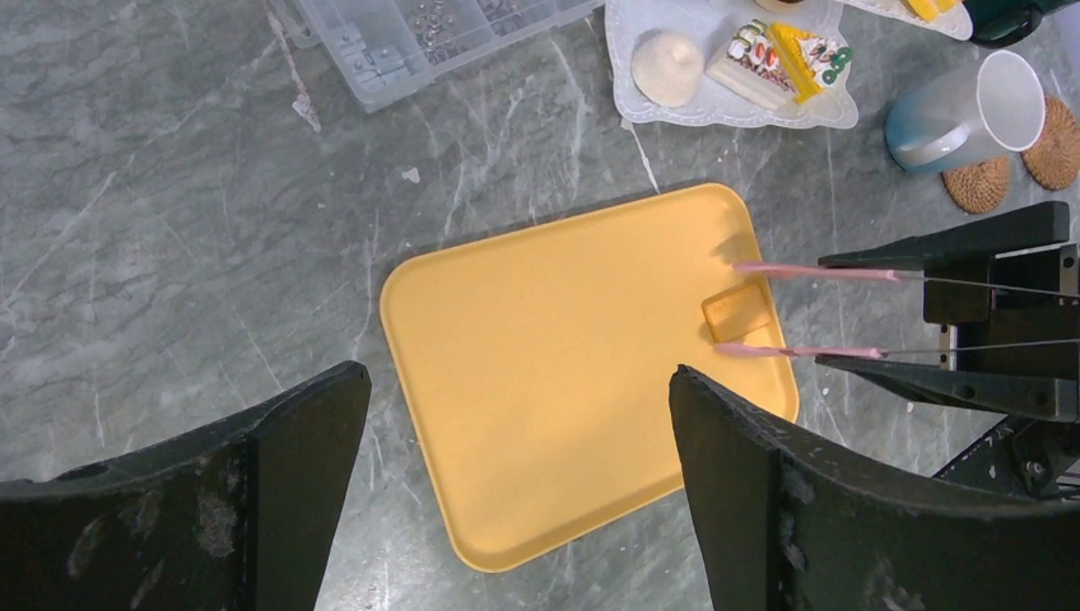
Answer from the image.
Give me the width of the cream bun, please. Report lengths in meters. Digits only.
0.05
